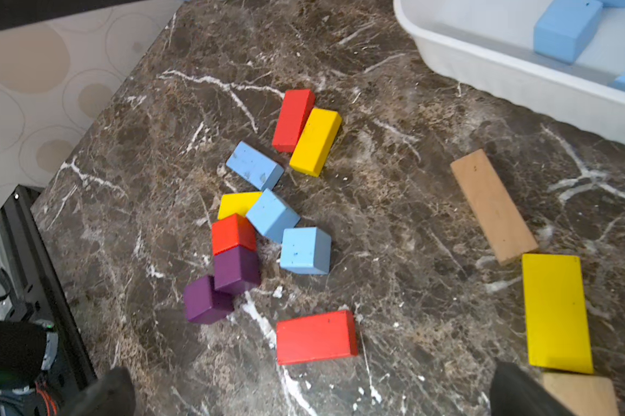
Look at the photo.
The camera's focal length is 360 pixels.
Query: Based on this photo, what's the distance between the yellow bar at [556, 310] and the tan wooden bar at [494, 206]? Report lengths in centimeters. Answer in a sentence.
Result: The distance of the yellow bar at [556, 310] from the tan wooden bar at [494, 206] is about 6.7 centimeters.
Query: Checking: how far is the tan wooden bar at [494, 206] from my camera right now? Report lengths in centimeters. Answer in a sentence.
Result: The camera is separated from the tan wooden bar at [494, 206] by 24.8 centimeters.
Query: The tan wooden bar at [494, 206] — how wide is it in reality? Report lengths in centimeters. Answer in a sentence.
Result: The span of the tan wooden bar at [494, 206] from edge to edge is 2.6 centimeters.
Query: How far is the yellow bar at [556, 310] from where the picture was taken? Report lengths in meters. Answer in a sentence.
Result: The range from the camera to the yellow bar at [556, 310] is 0.212 meters.
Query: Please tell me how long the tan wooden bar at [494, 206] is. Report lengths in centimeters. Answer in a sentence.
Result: The object referred to as the tan wooden bar at [494, 206] is roughly 7.4 centimeters long.
